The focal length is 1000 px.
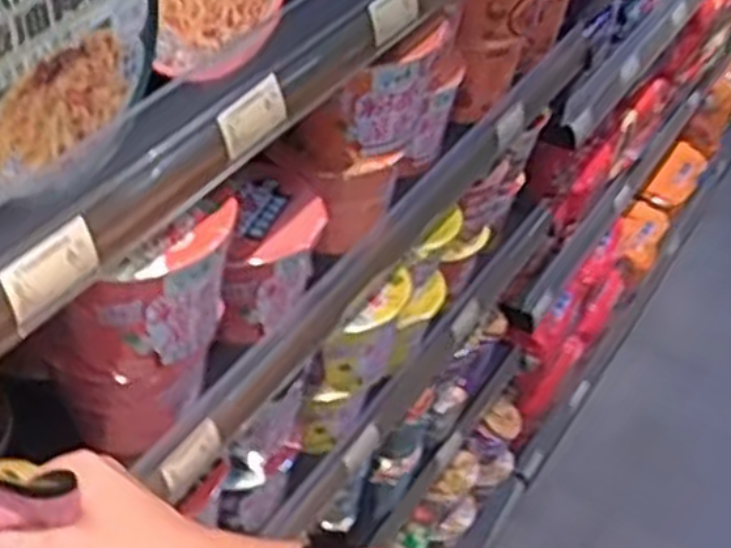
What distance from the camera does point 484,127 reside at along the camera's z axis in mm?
1135

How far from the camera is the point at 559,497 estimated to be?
7.174 ft

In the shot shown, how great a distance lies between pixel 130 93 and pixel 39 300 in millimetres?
137

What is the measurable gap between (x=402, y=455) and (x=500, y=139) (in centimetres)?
43.7

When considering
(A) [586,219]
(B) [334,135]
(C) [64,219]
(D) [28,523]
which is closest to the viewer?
(D) [28,523]

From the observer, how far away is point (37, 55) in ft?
1.634

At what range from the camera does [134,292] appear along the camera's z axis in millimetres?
643

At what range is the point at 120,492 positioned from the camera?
53.0cm

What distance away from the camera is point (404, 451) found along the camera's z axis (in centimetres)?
134.5

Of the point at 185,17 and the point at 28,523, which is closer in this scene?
the point at 28,523

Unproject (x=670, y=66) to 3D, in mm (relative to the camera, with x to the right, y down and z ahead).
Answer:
(526, -366, 1876)

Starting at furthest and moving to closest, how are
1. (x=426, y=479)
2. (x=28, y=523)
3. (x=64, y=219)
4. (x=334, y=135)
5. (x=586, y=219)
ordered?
(x=586, y=219) > (x=426, y=479) > (x=334, y=135) > (x=64, y=219) > (x=28, y=523)

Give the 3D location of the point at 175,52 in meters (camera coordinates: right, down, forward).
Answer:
(-0.122, -0.143, 0.637)

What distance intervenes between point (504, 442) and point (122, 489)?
121.9 cm

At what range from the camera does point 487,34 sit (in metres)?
1.088

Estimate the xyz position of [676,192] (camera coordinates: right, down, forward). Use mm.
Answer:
(678, -180, 2371)

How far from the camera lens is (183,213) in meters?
0.674

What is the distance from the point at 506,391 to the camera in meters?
1.685

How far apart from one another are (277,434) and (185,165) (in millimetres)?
391

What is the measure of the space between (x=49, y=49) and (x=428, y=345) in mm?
850

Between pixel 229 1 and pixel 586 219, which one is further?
pixel 586 219

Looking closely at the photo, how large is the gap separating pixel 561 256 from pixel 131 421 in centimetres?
109.2

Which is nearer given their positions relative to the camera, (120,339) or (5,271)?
(5,271)
